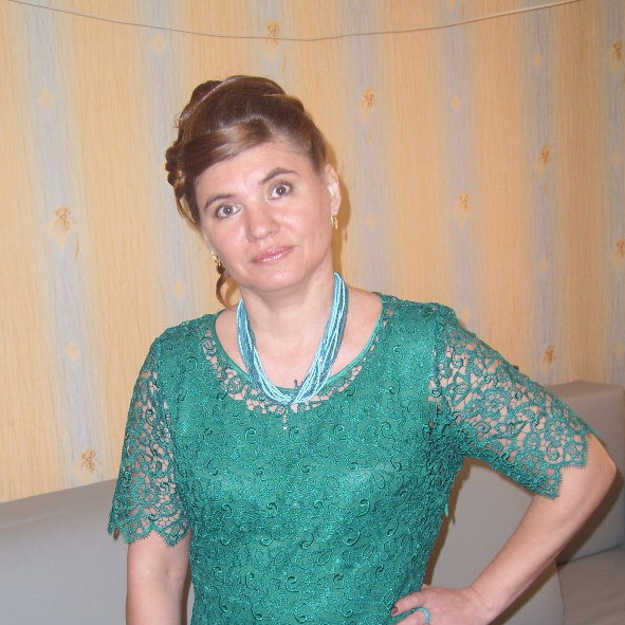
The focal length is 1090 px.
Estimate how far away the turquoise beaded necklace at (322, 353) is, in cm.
131.0
